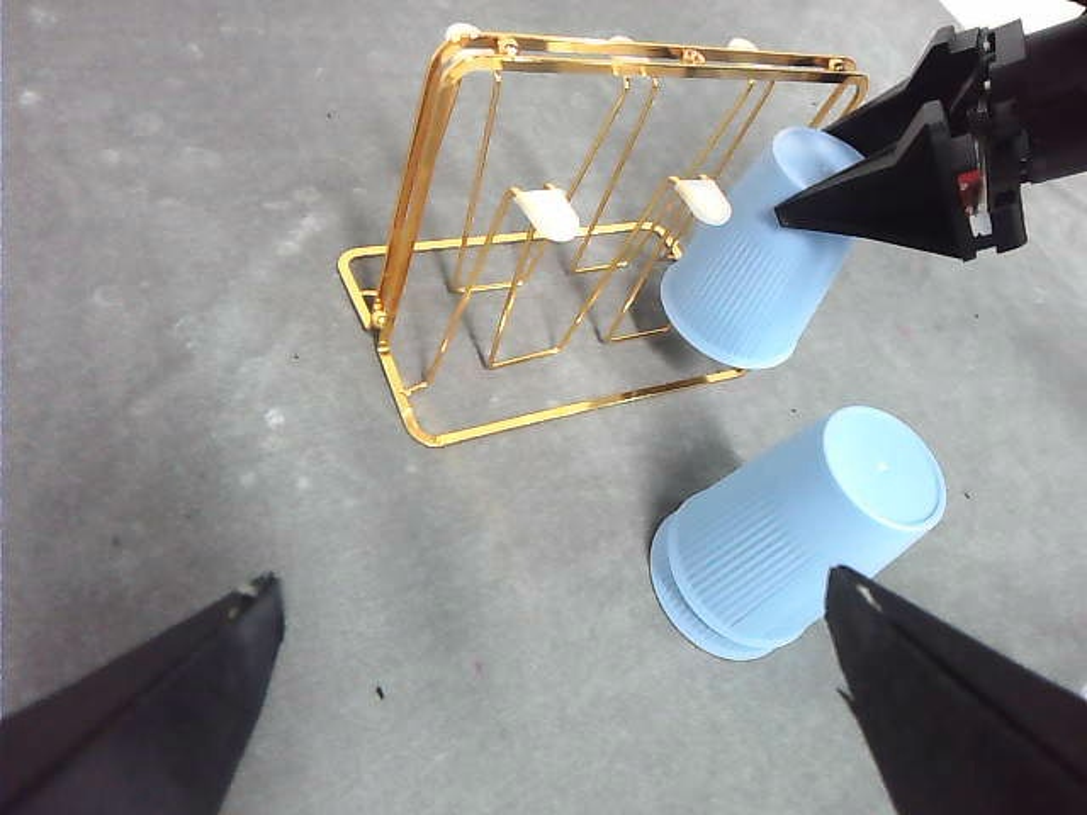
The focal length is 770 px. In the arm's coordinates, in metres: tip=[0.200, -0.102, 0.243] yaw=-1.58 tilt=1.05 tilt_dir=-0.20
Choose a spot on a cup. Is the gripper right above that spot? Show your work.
Cup: at (741, 296)
Going straight down, the gripper lands: below the picture
Error right in the picture ≈ 0.138 m
Error up in the picture ≈ 0.234 m
Picture right, in the arm's axes = (cos(yaw), sin(yaw)) = (cos(-1.58), sin(-1.58)) = (-0.009, -1.000)
Picture up, in the arm's axes = (-sin(yaw), cos(yaw)) = (1.000, -0.009)
Move = error right × picture right + error up × picture up = 0.138 × (-0.009, -1.000) + 0.234 × (1.000, -0.009) = (0.233, -0.140) m
Target = tip + move = (0.200, -0.102) + (0.233, -0.140) = (0.433, -0.242) m
Length of the move = √(0.233² + (-0.140)²) = 0.272 m
Lined up (within 0.02 m)? 0.272 ≥ 0.02, so no
